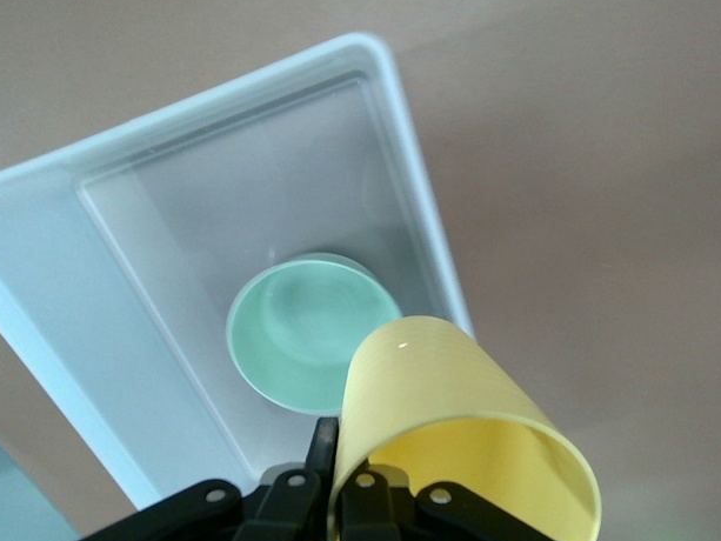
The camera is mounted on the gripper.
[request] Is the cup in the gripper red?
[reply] No, the cup in the gripper is yellow.
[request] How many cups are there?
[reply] There are two cups.
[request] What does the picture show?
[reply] A black gripper holds a yellow cup beside a pale plastic bin with a mint-green cup inside, on a brownish surface.
[request] In this picture, how far from the camera is the surface at (x=418, y=81), in cm? Answer in a sentence.
[reply] The camera sees the surface at (x=418, y=81) at a depth of 28.5 cm.
[request] Estimate how far from the lens the surface at (x=84, y=181) is. Use cm. Answer in a sentence.
[reply] In this image, the depth of the surface at (x=84, y=181) is roughly 31.4 cm.
[request] Where along the depth axis is the surface at (x=448, y=469), counting from the camera, in cm? Answer in a sentence.
[reply] The surface at (x=448, y=469) is at a depth of 20.3 cm.
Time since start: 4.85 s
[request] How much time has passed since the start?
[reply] 4.85 s have passed since the start.
